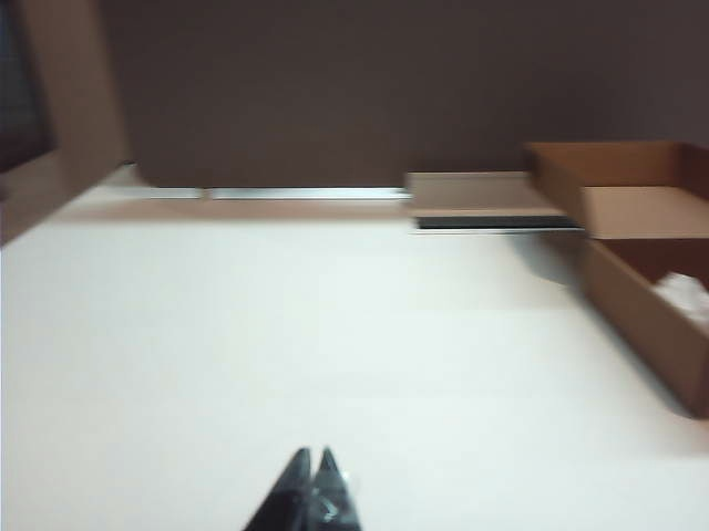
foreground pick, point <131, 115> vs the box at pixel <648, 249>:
box at pixel <648, 249>
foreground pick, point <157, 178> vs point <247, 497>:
point <247, 497>
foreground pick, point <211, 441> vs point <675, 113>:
point <211, 441>
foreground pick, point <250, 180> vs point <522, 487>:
point <522, 487>
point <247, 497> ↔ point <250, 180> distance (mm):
566
